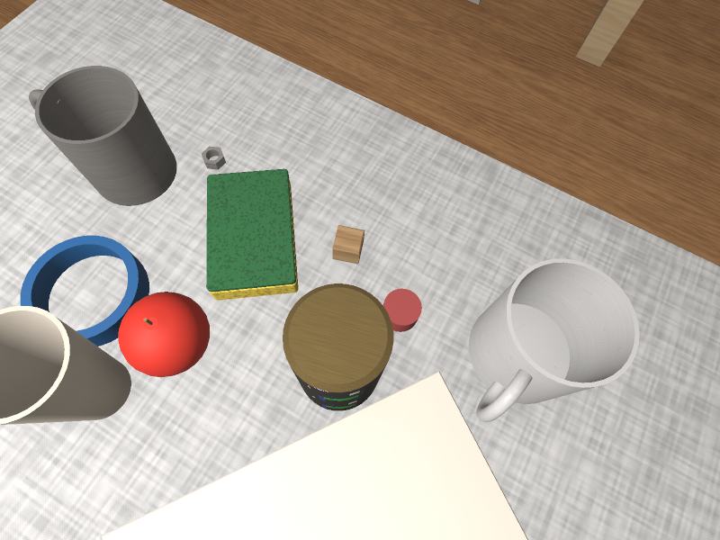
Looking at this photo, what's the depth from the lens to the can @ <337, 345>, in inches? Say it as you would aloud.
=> ten inches
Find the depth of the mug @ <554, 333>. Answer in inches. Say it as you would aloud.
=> sixteen inches
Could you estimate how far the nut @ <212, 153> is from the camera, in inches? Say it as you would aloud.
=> eighteen inches
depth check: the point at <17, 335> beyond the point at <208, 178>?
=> no
